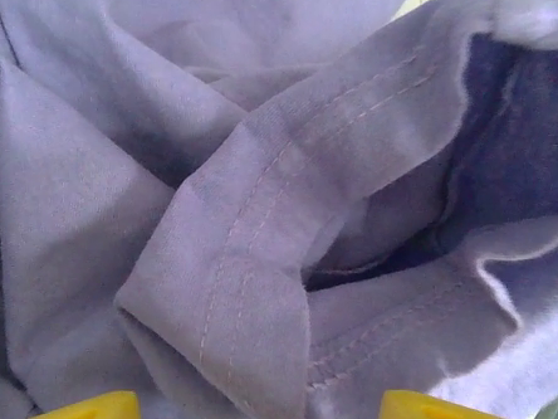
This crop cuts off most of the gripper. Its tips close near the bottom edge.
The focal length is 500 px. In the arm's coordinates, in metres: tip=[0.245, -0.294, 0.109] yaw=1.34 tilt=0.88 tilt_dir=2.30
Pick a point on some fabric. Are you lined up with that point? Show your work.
Fabric: at (130, 122)
Spot straight below the gripper: (210, 406)
Gap right in the picture ≈ -0.012 m
Gap up in the picture ≈ 0.074 m
Picture right, in the arm's axes = (cos(yaw), sin(yaw)) = (cos(1.34), sin(1.34)) = (0.229, 0.973)
Picture up, in the arm's axes = (-sin(yaw), cos(yaw)) = (-0.973, 0.229)
Move = gap right * picture right + gap up * picture up = -0.012 * (0.229, 0.973) + 0.074 * (-0.973, 0.229) = (-0.075, 0.005) m
Target = tip + move = (0.245, -0.294) + (-0.075, 0.005) = (0.170, -0.289) m
Length of the move = sqrt((-0.075)^2 + 0.005^2) = 0.075 m
Lined up (within 0.02 m)? 0.075 >= 0.02, so no
